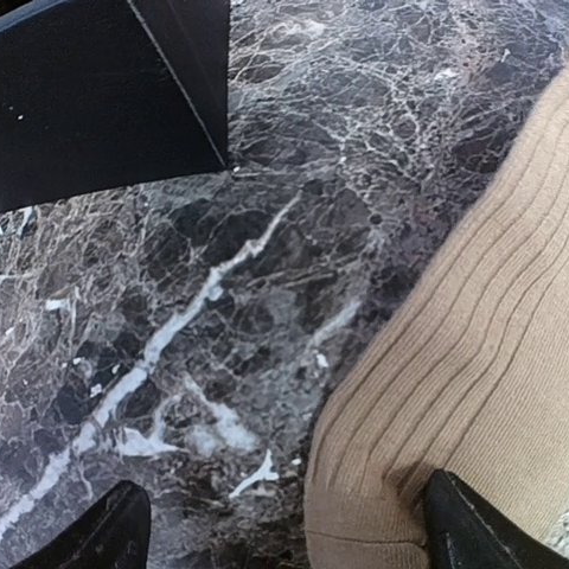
Q: Going by the photo, to move the tan ribbed sock at 490,382 to where the bare marble at 154,334 is, would you go right or left?
A: Left.
Q: For the gripper to avoid the tan ribbed sock at 490,382, is the correct image-space direction down or up?
A: Down.
